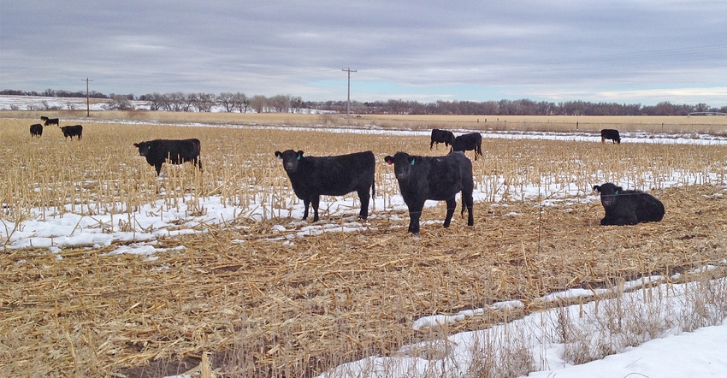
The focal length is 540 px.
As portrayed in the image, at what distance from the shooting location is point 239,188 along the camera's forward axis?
1200 cm

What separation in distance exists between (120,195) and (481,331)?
8.84 metres

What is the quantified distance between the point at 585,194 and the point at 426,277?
27.2ft

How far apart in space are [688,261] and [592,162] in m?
11.8

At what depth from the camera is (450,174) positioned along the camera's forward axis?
9.71 m

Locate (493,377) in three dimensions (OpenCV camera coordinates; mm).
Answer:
(1007, 1465, 4211)

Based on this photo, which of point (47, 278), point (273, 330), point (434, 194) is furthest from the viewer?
point (434, 194)

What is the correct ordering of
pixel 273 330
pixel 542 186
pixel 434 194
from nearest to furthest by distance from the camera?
pixel 273 330, pixel 434 194, pixel 542 186

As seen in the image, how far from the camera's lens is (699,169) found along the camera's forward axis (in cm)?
1722

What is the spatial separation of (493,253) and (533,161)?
43.9 ft

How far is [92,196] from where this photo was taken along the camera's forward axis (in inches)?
476

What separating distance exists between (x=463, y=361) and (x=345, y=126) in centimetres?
5358

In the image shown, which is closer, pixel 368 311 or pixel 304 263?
pixel 368 311

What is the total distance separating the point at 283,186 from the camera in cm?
1393

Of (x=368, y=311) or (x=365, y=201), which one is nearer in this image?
(x=368, y=311)

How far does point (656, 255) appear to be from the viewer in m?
7.70

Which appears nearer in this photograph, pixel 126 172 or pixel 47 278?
pixel 47 278

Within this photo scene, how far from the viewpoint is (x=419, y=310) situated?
561cm

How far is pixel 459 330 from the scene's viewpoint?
5152 millimetres

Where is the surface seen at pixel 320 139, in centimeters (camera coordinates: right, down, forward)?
(-263, -299, 3300)

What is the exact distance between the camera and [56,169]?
53.6ft

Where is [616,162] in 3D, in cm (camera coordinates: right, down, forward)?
(869, -93, 1864)

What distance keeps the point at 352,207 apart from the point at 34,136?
28782 millimetres
